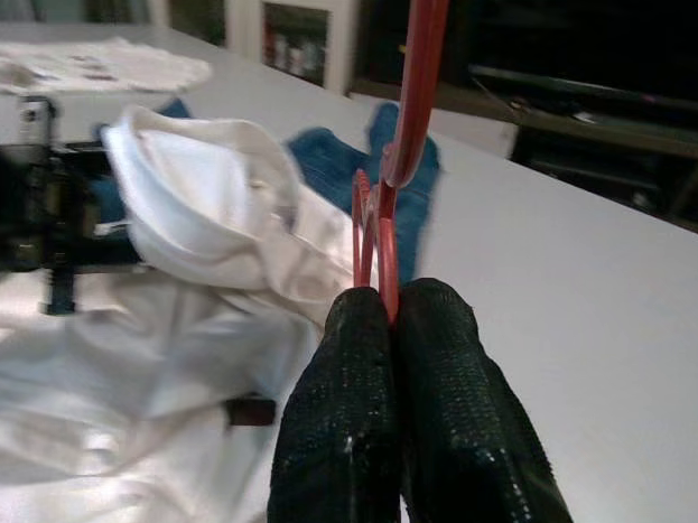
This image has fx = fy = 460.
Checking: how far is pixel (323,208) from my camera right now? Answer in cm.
28.9cm

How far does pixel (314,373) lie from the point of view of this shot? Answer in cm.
6.7cm

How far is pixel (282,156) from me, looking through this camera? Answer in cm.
27.3cm

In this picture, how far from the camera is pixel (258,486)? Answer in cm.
22.8cm

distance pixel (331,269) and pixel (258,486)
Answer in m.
0.120m

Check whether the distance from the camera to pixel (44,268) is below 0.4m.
yes

